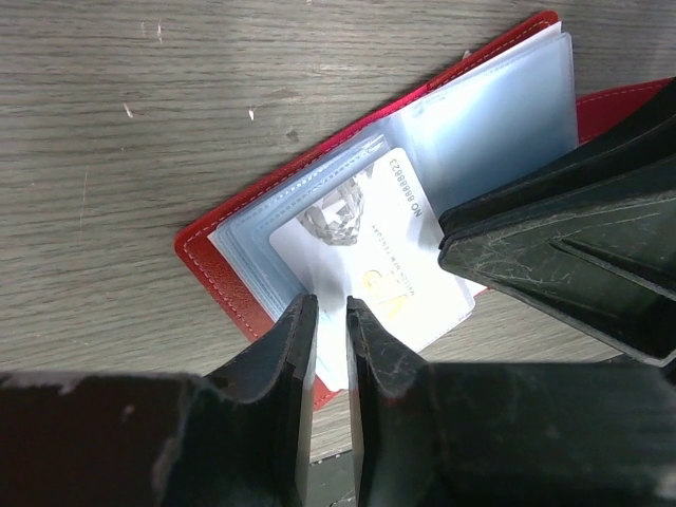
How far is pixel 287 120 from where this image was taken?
0.13 meters

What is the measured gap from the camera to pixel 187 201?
132mm

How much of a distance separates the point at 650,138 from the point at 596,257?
0.04 metres

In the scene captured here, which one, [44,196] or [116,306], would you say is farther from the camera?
[116,306]

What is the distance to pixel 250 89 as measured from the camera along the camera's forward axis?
0.410 ft

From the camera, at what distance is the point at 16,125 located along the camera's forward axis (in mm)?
106

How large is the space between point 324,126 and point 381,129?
1.9cm

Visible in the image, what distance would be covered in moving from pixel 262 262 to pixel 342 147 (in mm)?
47

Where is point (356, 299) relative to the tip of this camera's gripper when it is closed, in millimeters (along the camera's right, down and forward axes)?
(9, -4, -12)

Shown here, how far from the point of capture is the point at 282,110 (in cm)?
13.1

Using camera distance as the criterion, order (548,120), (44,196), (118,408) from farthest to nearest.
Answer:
(548,120), (44,196), (118,408)

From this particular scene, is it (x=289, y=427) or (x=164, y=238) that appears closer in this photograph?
(x=289, y=427)

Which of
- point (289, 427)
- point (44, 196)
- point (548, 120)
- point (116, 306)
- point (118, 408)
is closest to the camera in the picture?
point (118, 408)

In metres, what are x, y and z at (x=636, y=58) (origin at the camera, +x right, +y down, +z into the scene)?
(0.131, -0.087, 0.180)

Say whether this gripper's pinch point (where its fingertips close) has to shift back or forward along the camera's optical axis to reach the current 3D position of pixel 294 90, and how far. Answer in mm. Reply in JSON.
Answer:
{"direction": "back", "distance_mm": 19}

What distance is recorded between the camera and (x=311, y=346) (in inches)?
4.42

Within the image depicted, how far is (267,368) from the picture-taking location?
8.2 centimetres

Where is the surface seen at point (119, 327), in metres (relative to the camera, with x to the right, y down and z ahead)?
(-0.075, 0.025, 0.141)

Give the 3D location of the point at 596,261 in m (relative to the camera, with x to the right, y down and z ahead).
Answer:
(0.082, 0.002, 0.130)

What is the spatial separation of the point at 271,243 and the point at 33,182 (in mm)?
69

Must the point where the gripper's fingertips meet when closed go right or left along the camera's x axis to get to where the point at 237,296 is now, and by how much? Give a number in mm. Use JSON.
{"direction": "left", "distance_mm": 33}

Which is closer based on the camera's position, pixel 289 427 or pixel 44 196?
pixel 289 427

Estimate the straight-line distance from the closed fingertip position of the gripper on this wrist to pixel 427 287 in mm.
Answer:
43

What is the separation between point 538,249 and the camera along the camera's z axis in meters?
0.13

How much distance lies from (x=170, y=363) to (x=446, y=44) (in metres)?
0.15

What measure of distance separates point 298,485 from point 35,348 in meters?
0.11

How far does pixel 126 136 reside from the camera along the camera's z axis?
0.12 meters
